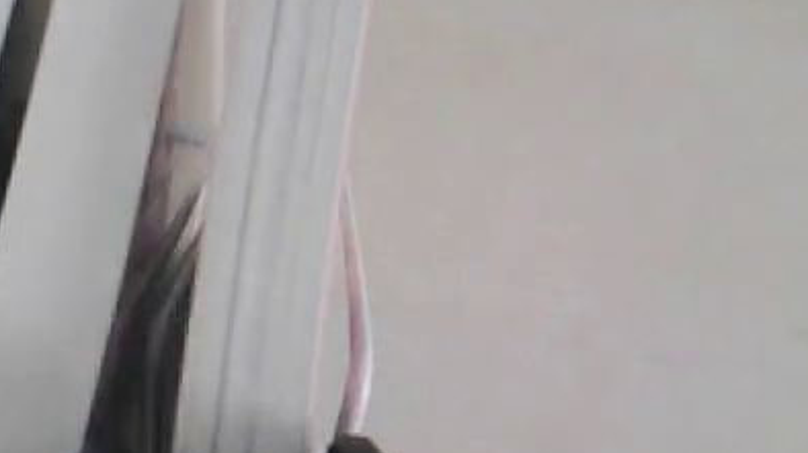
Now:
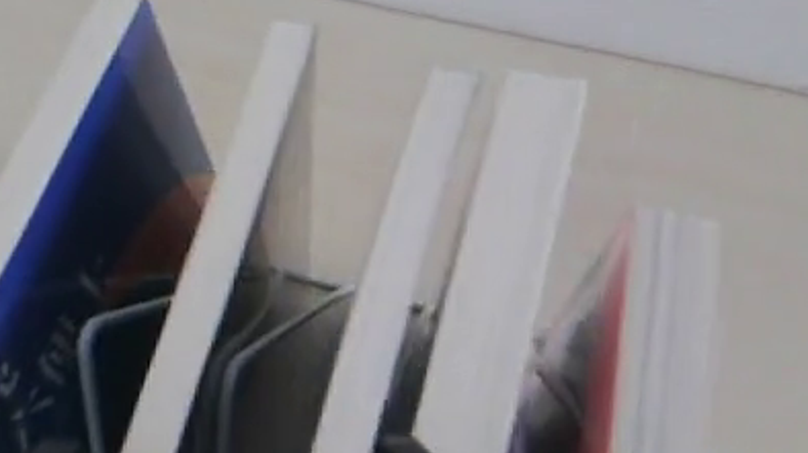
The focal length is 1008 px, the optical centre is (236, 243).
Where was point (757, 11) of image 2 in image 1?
out of view
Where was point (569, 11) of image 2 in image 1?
out of view
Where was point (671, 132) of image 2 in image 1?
out of view
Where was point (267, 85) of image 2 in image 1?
out of view
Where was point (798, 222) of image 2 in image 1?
out of view
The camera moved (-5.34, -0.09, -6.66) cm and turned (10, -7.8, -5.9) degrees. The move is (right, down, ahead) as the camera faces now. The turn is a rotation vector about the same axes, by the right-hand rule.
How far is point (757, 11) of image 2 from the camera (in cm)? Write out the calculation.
Match in image 1: out of view, so can't triangulate
Depth ≈ 41.1 cm
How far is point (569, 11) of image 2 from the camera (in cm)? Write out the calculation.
Match in image 1: out of view, so can't triangulate
Depth ≈ 44.8 cm
